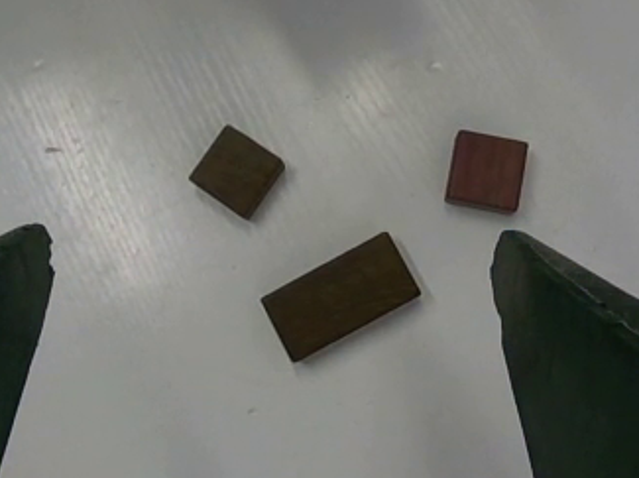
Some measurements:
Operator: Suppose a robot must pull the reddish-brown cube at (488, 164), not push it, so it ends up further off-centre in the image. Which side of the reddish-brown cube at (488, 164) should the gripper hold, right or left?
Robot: right
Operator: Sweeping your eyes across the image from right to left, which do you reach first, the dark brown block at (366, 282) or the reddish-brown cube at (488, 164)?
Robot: the reddish-brown cube
